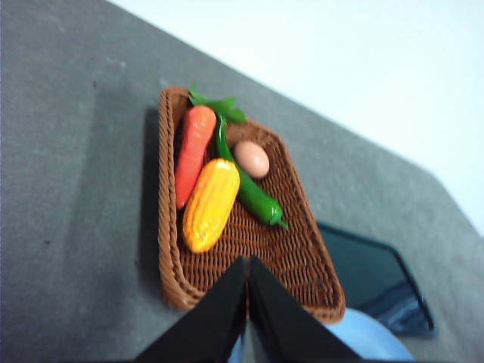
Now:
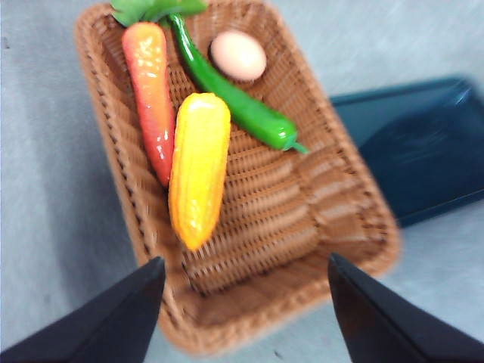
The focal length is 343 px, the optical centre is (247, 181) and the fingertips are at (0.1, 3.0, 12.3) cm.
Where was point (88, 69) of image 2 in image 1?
[165, 112]
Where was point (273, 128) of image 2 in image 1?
[266, 204]
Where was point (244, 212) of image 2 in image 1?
[229, 255]
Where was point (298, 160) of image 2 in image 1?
[276, 238]
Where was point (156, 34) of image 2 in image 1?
[213, 117]
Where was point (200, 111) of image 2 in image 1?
[222, 168]
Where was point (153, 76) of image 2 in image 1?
[200, 138]
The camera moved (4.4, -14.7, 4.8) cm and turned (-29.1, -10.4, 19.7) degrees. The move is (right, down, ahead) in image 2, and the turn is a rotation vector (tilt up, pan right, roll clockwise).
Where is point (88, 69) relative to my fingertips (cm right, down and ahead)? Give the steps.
Same point in image 1: (165, 112)
Lens distortion: small
Without the rotation = (165, 112) rotated by (29.1, 10.4, -19.7) degrees = (160, -68)
Disparity in y = -68 - 69 = -137 px
Pixels from centre = -68 - 181 = -249 px
Depth = (focal length × move down - pixels from centre × move ahead) / disparity = (343 × (-14.7) - (-249) × 4.8) / (-137) = (-5042.1 - (-1195.2)) / (-137) = -3846.9 / (-137) = 28.1 cm
Right of the camera = (x - centre x) × depth / focal length = (88 - 247) × 28.1 / 343 = -13.0 cm
Down from the camera = (y - centre y) × depth / focal length = (69 - 181) × 28.1 / 343 = -9.2 cm
Offset = (right, down, depth) - fingertips = (-13.0, -9.2, 28.1) - (0.1, 3.0, 12.3) = (-13.1, -12.2, 15.8) cm
Would the fingertips close on that exact spot? no
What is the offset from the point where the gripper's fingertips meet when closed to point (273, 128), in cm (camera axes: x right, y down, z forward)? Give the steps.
Same point in image 1: (266, 204)
Lens distortion: small
Without the rotation = (266, 204) rotated by (29.1, 10.4, -19.7) degrees = (310, -1)
Disparity in y = -1 - 128 = -129 px
Pixels from centre = -1 - 181 = -182 px
Depth = (focal length × move down - pixels from centre × move ahead) / disparity = (343 × (-14.7) - (-182) × 4.8) / (-129) = (-5042.1 - (-873.6)) / (-129) = -4168.5 / (-129) = 32.3 cm
Right of the camera = (x - centre x) × depth / focal length = (273 - 247) × 32.3 / 343 = 2.4 cm
Down from the camera = (y - centre y) × depth / focal length = (128 - 181) × 32.3 / 343 = -5.0 cm
Offset = (right, down, depth) - fingertips = (2.4, -5.0, 32.3) - (0.1, 3.0, 12.3) = (2.3, -8.0, 20.0) cm
Would the fingertips close on that exact spot? no
